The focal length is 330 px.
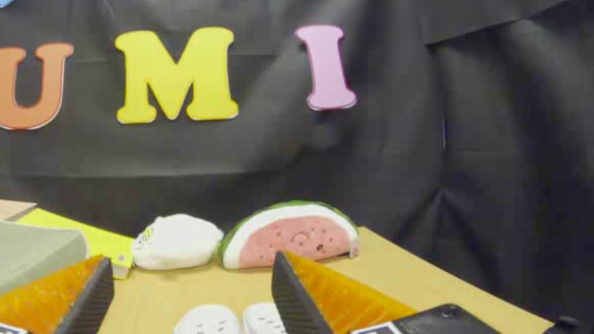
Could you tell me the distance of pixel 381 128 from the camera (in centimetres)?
103.2

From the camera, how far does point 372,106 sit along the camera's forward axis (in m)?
1.017

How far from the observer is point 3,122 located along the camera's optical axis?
0.649m

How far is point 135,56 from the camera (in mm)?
776

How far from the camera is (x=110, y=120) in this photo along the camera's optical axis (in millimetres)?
776

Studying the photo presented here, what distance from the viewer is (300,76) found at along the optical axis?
92.7 cm

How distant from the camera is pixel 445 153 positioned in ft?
3.563

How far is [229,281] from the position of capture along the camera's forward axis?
548 millimetres

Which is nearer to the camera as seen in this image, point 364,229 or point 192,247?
point 192,247

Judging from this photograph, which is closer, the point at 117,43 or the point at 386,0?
the point at 117,43

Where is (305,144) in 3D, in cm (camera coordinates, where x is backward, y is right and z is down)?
(-95.7, 2.5, -7.3)

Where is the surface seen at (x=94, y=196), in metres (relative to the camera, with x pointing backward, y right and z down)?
(-0.778, -0.544, 0.110)

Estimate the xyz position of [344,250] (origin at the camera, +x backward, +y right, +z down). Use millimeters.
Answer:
(-678, 110, 202)

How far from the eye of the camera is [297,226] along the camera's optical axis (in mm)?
639

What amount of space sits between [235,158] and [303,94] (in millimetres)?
289

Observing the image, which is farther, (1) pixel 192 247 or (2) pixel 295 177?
(2) pixel 295 177

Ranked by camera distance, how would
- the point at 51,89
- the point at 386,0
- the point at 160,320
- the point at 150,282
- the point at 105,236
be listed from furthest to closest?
the point at 386,0, the point at 51,89, the point at 105,236, the point at 150,282, the point at 160,320

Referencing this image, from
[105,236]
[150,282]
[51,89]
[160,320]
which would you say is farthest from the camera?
[51,89]

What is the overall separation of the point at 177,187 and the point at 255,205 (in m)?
0.231

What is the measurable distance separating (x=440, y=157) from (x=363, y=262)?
2.044 ft

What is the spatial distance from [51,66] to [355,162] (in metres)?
0.977

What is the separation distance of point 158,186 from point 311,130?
47.0 cm

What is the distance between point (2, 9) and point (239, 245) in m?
1.073
